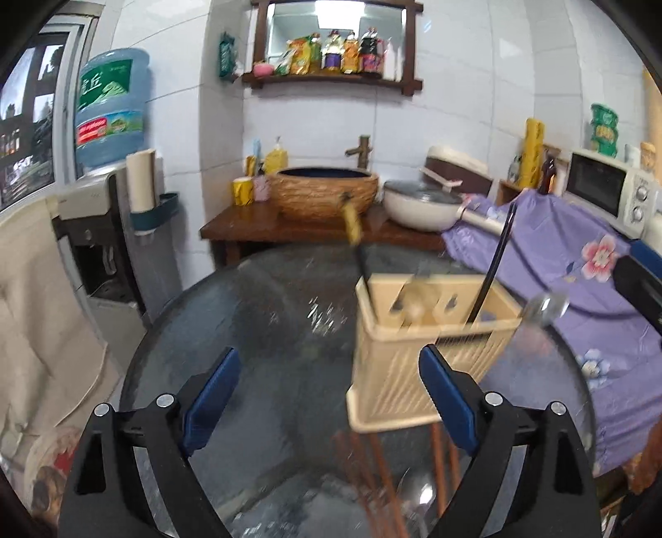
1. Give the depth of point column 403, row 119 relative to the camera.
94.0 centimetres
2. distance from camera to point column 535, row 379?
28.2 centimetres
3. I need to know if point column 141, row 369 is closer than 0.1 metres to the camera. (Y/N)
N
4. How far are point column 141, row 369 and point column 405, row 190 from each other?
80.3 centimetres
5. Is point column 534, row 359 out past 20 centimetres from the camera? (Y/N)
Y
